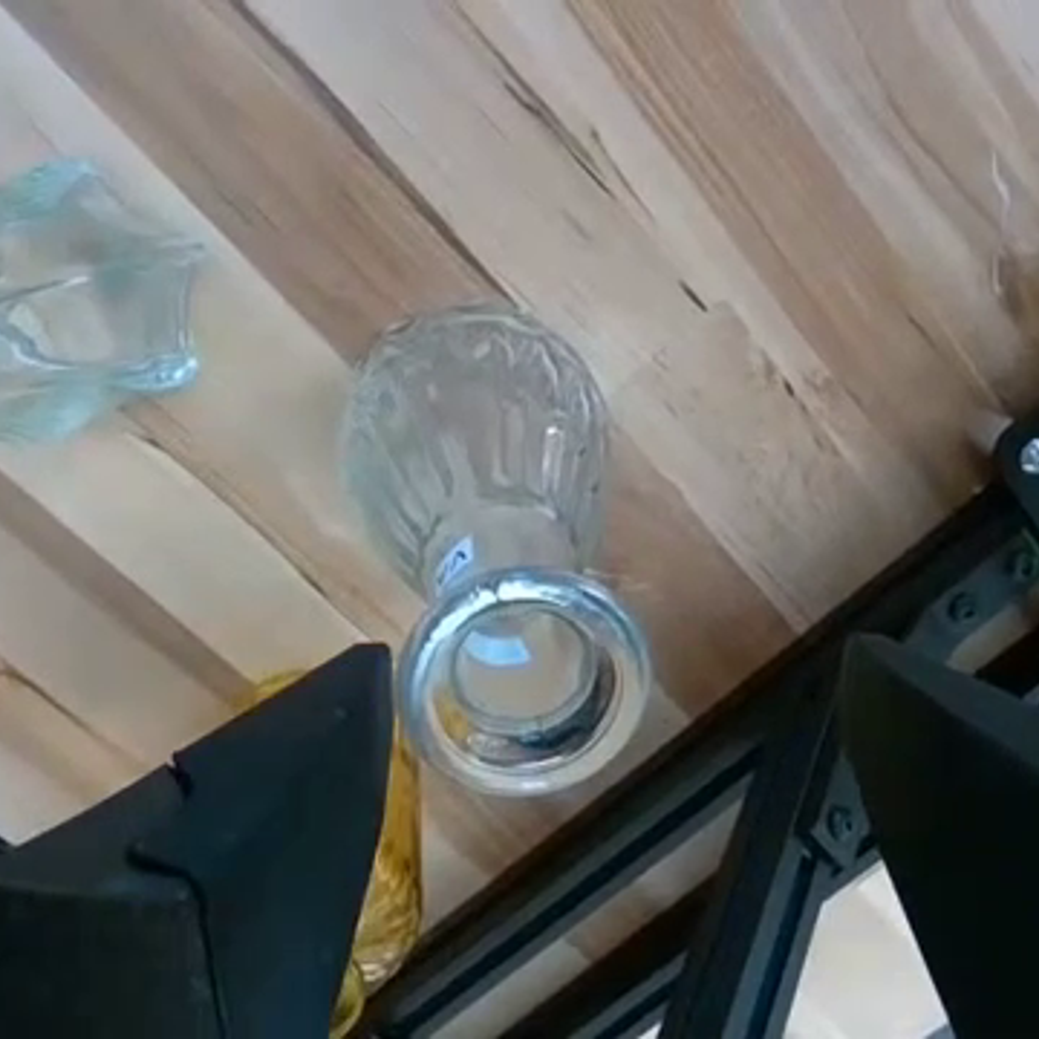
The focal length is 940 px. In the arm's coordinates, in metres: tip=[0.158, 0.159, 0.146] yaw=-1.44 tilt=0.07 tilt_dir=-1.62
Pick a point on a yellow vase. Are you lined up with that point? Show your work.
Yellow vase: at (393, 933)
Where the gripper would land: (604, 613)
Offset right in the picture ≈ -0.037 m
Offset up in the picture ≈ -0.113 m
Picture right, in the arm's axes = (cos(yaw), sin(yaw)) = (cos(-1.44), sin(-1.44)) = (0.130, -0.991)
Picture up, in the arm's axes = (-sin(yaw), cos(yaw)) = (0.991, 0.130)
Move = offset right * picture right + offset up * picture up = -0.037 * (0.130, -0.991) + (-0.113) * (0.991, 0.130) = (-0.117, 0.022) m
Target = tip + move = (0.158, 0.159) + (-0.117, 0.022) = (0.041, 0.181) m
Distance to move = sqrt((-0.117)^2 + 0.022^2) = 0.119 m
Lined up (within 0.02 m)? 0.119 >= 0.02, so no
